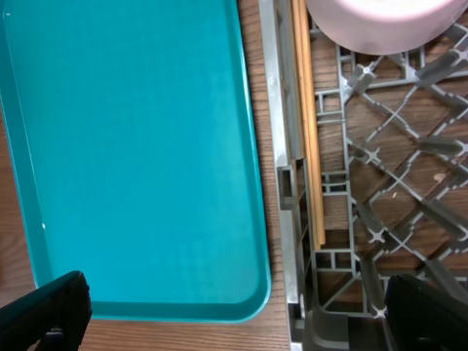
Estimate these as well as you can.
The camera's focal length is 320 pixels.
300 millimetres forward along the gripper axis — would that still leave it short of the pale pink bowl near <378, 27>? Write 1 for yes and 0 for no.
0
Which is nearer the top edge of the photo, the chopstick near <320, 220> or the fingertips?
the chopstick near <320, 220>
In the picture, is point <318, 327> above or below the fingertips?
below
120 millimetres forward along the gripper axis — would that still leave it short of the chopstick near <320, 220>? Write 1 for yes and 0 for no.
1
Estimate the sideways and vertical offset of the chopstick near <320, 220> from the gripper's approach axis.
right: 7.3 centimetres, down: 8.5 centimetres
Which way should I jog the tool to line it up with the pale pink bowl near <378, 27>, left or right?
right
